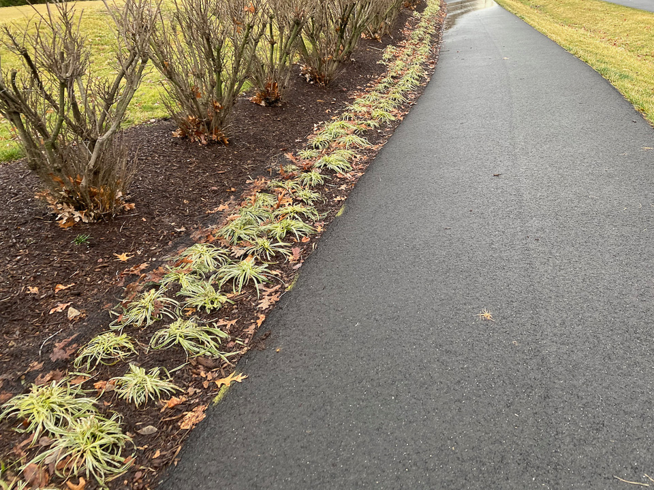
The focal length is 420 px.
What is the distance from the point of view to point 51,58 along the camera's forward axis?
11.9 feet

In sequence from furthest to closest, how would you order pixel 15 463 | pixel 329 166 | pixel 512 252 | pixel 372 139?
pixel 372 139 > pixel 329 166 > pixel 512 252 > pixel 15 463

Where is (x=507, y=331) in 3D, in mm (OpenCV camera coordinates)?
(1310, 624, 3049)

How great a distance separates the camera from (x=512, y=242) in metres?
3.99

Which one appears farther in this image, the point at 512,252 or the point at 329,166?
the point at 329,166

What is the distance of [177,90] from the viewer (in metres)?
5.46

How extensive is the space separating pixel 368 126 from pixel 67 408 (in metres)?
6.02

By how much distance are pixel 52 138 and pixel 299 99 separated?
16.1 feet

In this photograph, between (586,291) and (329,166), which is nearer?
(586,291)

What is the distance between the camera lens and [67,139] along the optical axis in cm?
400

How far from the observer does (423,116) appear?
299 inches

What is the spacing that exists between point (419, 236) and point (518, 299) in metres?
1.20

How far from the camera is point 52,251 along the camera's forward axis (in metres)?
3.79

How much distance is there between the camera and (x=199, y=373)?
115 inches

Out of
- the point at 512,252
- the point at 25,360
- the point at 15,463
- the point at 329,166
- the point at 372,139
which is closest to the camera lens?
the point at 15,463

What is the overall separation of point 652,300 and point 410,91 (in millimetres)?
6945

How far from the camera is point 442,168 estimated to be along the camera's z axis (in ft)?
18.4

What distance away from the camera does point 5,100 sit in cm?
337

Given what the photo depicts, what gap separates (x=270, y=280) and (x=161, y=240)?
4.29ft

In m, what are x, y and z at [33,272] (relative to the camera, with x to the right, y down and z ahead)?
(-2.49, 0.23, 3.57)

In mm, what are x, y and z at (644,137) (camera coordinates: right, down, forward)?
(4436, -1501, 5891)

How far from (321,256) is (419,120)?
4.42 metres
